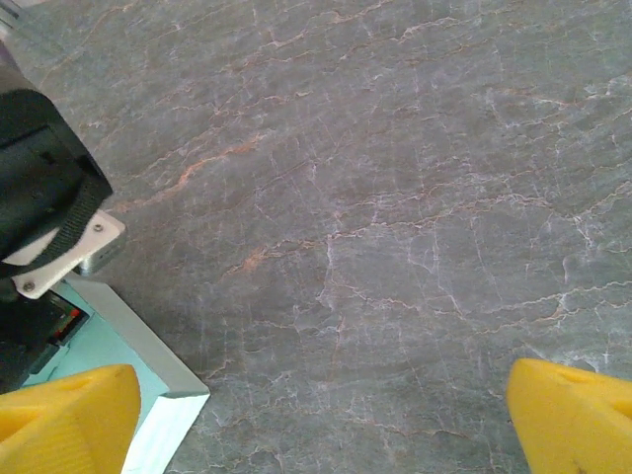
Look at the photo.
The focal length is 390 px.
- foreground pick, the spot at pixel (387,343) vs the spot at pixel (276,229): the spot at pixel (387,343)
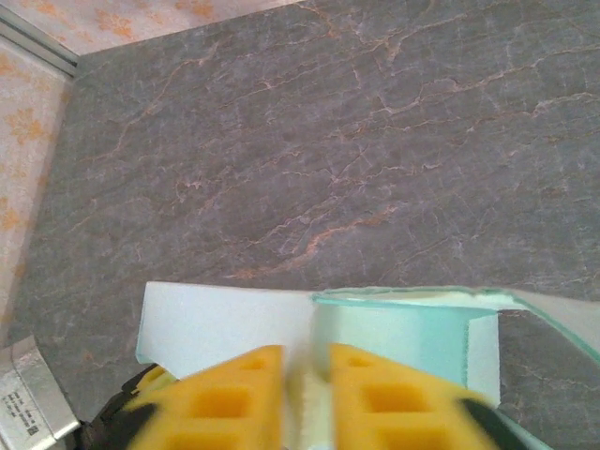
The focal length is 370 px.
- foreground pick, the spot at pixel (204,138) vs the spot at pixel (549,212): the spot at pixel (549,212)
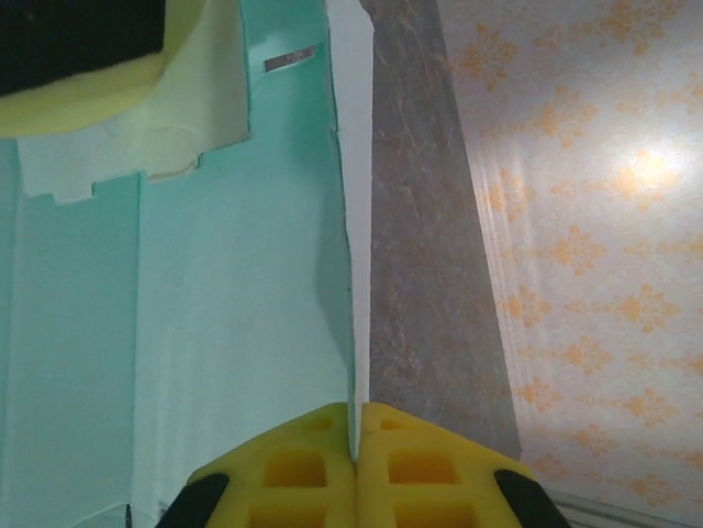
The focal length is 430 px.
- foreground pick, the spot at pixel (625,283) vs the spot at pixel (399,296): the spot at pixel (399,296)
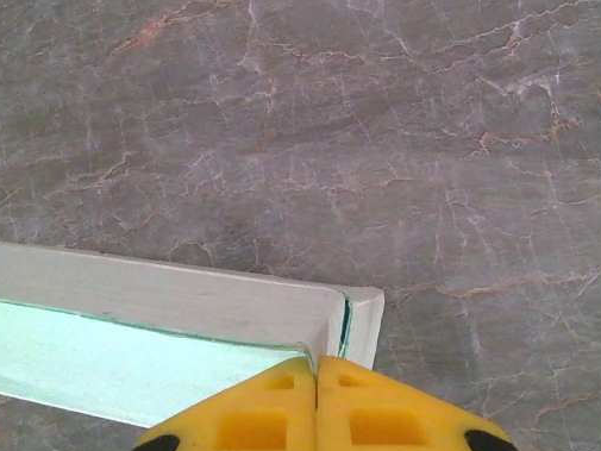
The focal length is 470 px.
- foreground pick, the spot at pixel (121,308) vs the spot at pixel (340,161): the spot at pixel (121,308)
